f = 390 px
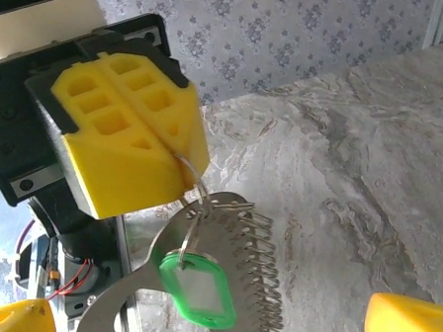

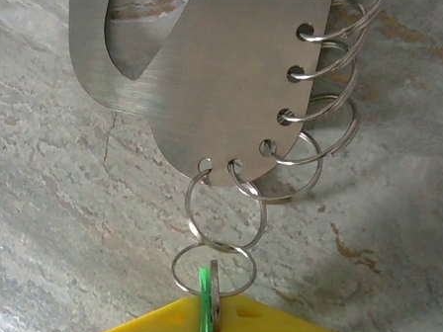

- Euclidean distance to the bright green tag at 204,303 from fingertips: 1.6 cm
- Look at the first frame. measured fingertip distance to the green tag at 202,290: 3.8 cm
